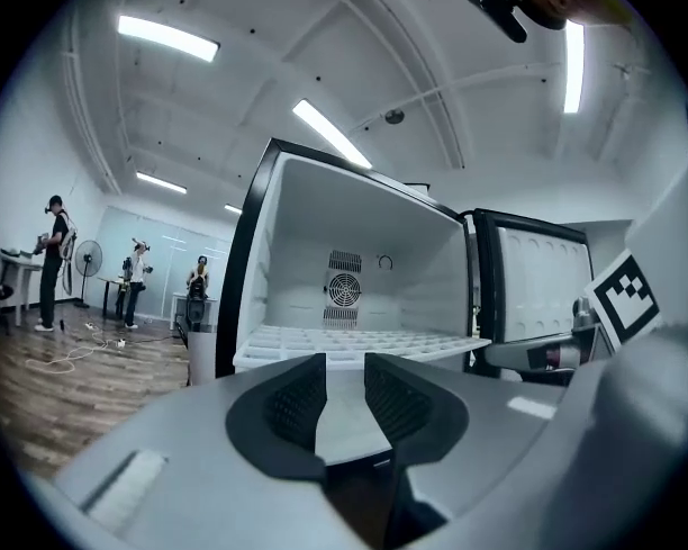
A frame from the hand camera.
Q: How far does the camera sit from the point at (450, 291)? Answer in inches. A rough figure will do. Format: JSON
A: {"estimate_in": 13}
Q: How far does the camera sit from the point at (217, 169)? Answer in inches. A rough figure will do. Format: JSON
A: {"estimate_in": 103}
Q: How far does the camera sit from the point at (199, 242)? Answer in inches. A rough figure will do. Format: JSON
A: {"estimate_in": 121}
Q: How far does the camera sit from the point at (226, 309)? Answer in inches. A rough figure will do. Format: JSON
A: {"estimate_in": 6}
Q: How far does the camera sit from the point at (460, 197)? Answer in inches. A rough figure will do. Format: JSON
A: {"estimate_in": 90}
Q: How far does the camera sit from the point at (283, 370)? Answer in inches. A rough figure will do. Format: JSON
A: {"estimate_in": 3}
